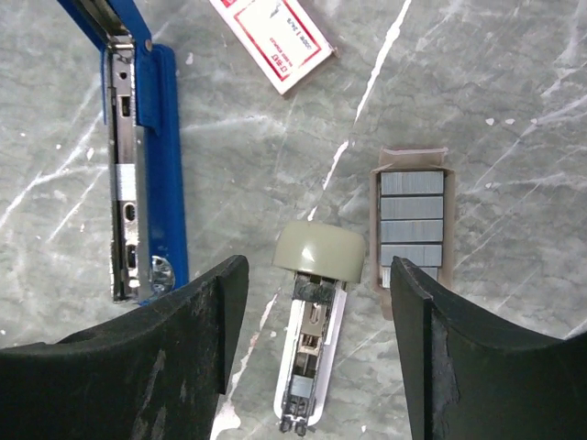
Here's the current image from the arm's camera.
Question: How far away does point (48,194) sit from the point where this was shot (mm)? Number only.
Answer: 257

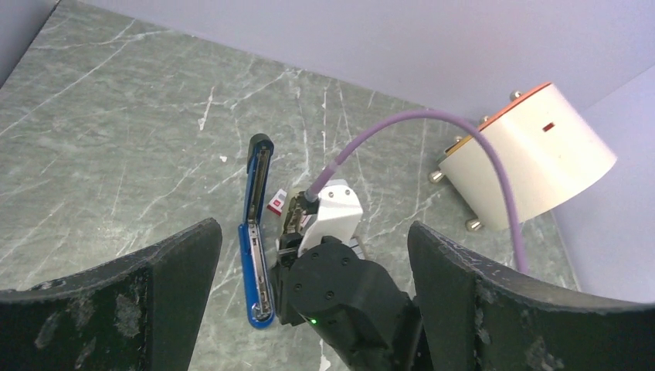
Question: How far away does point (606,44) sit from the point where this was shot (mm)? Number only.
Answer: 678

